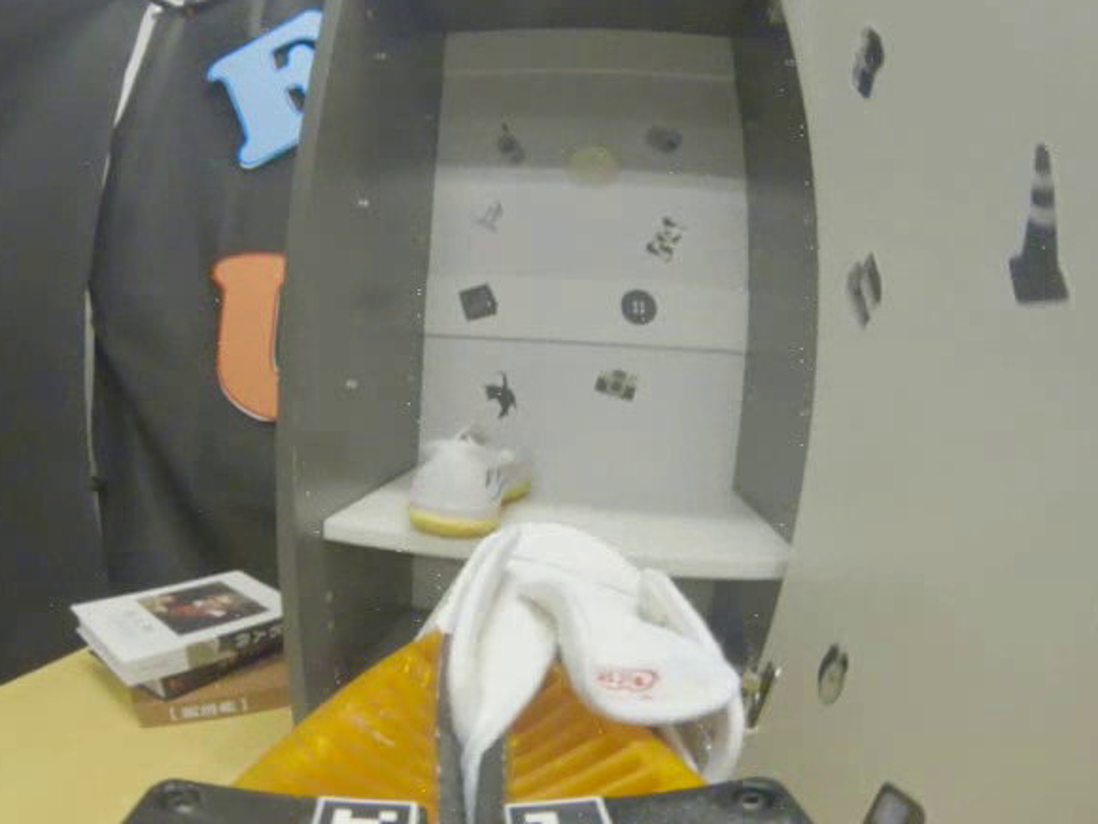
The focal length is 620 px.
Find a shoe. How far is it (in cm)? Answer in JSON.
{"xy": [469, 482], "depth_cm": 40.5}
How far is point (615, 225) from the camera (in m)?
0.622
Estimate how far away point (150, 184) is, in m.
0.956
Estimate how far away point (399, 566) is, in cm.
62.1
